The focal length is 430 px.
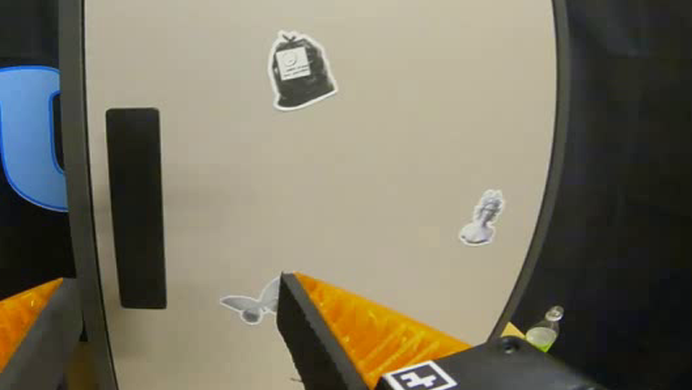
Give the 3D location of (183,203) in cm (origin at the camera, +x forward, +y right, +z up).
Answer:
(24.1, -9.4, -0.7)

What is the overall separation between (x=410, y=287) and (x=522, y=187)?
0.121 meters

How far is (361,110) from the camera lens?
0.257m

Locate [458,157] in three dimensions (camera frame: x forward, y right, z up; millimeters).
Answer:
(294, 80, 25)

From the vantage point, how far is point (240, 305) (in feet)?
0.920

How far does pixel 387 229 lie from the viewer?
29.4 cm

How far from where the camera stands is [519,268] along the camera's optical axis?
36.1cm

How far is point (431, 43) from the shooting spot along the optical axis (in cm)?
26.0

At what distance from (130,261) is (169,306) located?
0.157 ft

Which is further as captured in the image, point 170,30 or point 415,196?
point 415,196

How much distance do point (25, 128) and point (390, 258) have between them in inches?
25.17

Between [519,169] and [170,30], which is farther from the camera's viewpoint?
[519,169]

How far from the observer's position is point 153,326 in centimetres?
26.8

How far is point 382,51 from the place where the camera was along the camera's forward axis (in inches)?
9.84

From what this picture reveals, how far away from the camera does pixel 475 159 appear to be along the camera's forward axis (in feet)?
0.983

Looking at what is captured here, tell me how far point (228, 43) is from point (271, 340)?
0.779 ft

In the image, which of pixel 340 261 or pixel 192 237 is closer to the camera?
pixel 192 237
